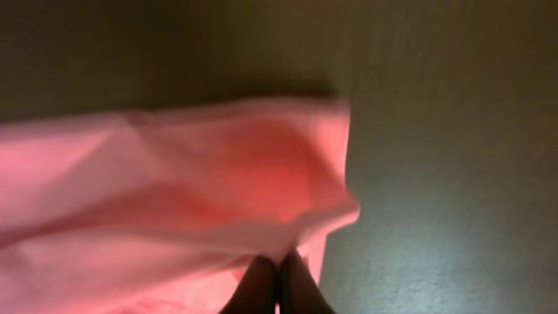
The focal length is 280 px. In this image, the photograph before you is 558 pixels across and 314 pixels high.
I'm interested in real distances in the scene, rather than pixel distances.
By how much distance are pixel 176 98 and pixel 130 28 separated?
4.1 centimetres

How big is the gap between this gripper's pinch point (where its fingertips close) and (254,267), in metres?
0.02

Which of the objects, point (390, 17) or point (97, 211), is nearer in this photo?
point (390, 17)

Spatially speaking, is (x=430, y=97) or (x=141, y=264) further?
(x=141, y=264)

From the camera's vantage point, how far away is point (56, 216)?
6.41 inches

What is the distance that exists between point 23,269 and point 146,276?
0.250 feet

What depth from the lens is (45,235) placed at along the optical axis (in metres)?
0.17

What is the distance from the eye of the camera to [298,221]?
155mm

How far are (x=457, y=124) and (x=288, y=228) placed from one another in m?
0.10

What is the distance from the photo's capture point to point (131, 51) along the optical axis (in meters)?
0.14

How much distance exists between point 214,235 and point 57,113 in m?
0.11

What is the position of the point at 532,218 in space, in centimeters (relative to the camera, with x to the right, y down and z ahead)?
(13.8, 3.3, 15.1)

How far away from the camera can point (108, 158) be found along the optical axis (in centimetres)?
15.4

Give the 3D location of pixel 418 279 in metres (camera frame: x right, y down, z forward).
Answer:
(0.082, 0.071, 0.161)

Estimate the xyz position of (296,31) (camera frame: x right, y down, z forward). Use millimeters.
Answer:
(10, -61, 138)

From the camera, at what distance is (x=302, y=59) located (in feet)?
0.46

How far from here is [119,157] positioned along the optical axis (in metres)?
0.15

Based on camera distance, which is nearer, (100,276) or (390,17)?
(390,17)

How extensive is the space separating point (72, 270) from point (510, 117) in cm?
25.7

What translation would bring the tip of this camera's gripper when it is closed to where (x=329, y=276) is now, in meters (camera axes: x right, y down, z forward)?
(0.031, 0.034, 0.068)

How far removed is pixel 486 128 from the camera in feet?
0.47

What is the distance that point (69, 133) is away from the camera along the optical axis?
0.15 meters

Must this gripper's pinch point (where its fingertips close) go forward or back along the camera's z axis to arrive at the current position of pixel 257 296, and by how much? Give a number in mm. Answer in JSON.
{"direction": "back", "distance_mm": 34}

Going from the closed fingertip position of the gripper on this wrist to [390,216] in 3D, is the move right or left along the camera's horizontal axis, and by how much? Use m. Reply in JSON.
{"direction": "right", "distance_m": 0.062}

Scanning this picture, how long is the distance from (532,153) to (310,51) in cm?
12.5
